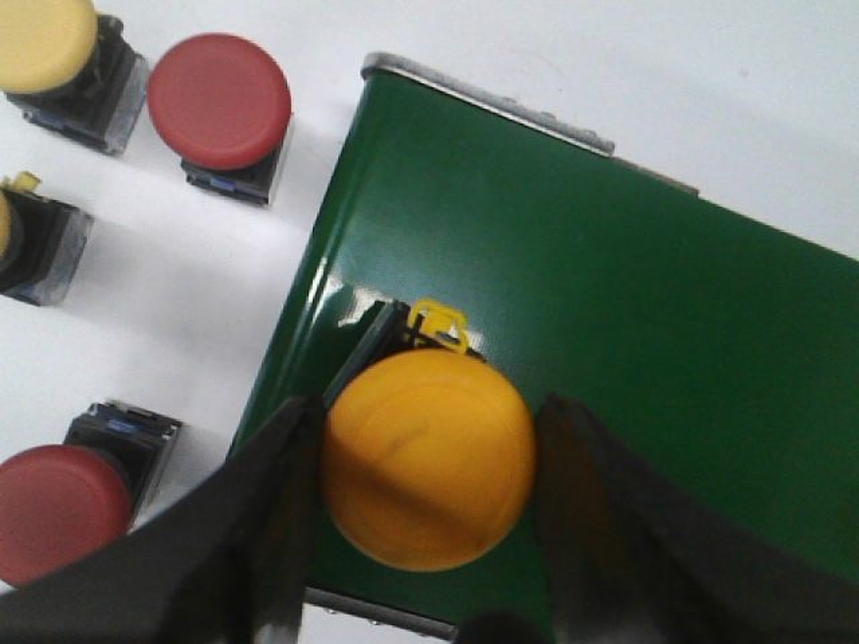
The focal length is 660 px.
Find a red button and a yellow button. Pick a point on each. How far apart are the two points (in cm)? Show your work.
Red button: pixel (219, 93), depth ≈ 18.3 cm
Yellow button: pixel (431, 450), depth ≈ 12.0 cm
Gap in the image plane ≈ 10.2 cm
Depth gap = 18.3 - 12.0 = 6.3 cm
Straight-line distance = sqrt(gap in the image plane^2 + depth gap^2) = sqrt(10.2^2 + 6.3^2) = 12.0 cm
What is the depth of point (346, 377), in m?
0.183
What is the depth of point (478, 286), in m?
0.199
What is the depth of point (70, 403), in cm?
24.3
